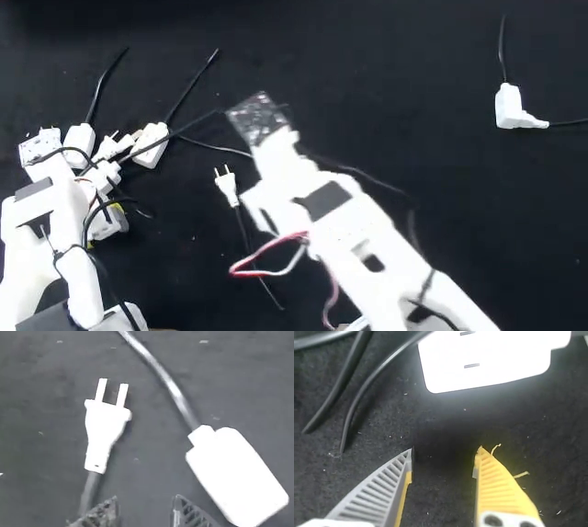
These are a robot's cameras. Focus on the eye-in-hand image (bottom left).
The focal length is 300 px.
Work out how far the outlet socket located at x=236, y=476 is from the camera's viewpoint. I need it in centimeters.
about 15.3 cm
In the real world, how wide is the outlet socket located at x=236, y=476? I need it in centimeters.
about 3.2 cm
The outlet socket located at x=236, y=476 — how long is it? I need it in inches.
about 2.3 in
